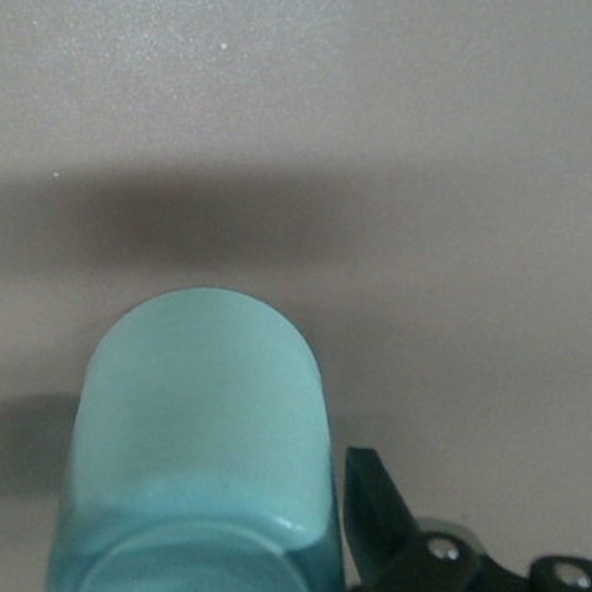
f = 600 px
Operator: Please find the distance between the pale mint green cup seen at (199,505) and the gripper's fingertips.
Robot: approximately 6.7 centimetres
